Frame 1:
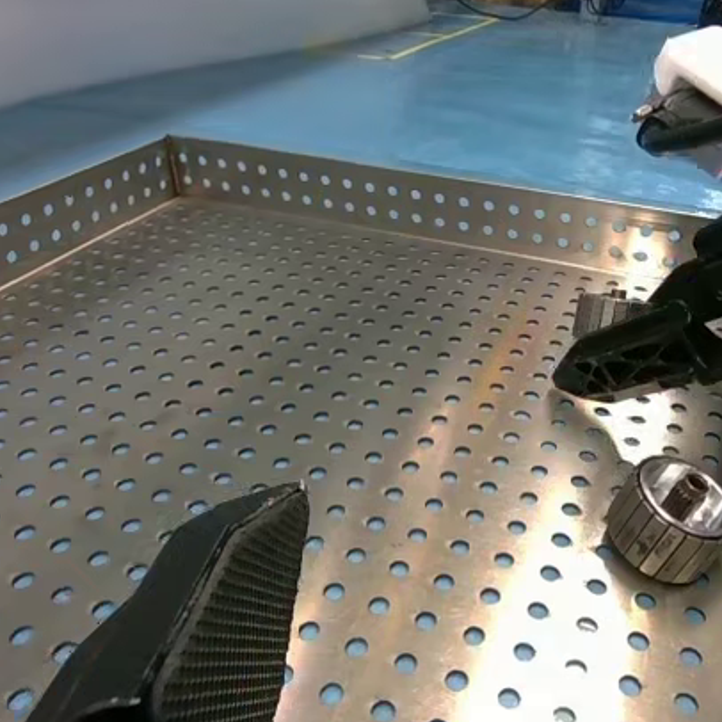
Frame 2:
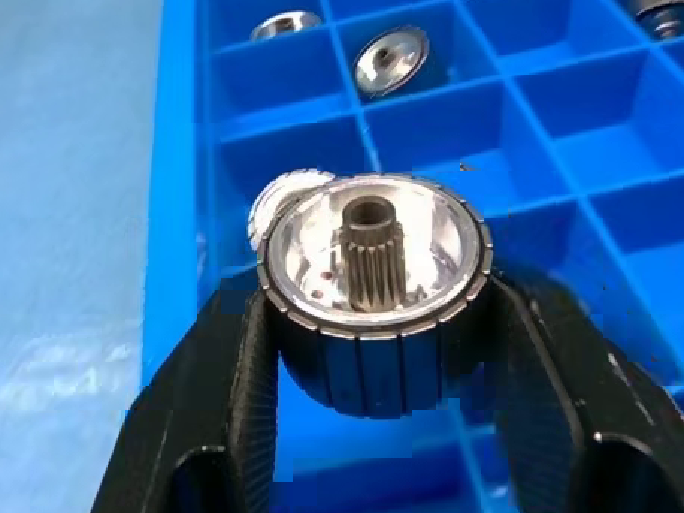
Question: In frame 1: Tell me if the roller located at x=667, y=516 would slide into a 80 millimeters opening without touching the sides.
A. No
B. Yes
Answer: B.

